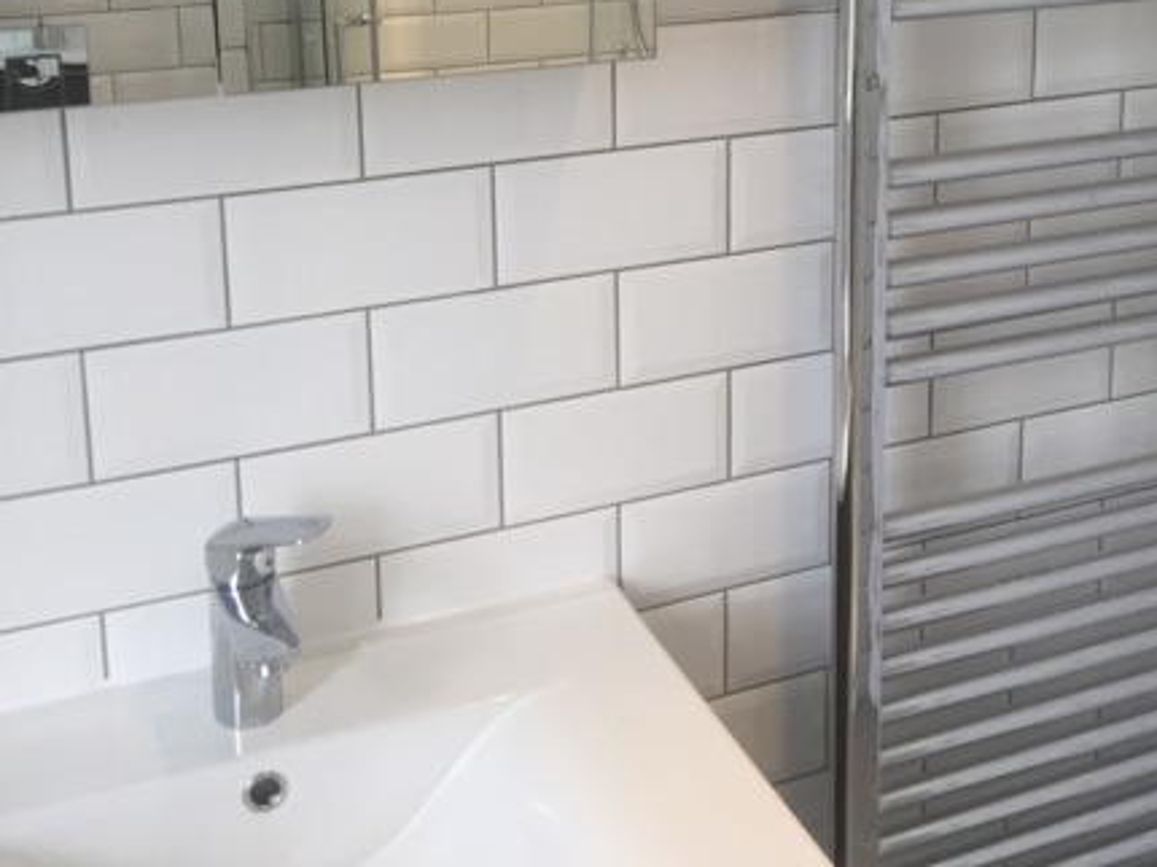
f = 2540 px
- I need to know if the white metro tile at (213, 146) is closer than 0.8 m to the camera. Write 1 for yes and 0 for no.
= 0
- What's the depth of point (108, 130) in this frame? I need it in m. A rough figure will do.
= 1.9
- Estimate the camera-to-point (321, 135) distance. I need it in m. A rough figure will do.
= 2.0
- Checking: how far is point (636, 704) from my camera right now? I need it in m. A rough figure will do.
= 1.9
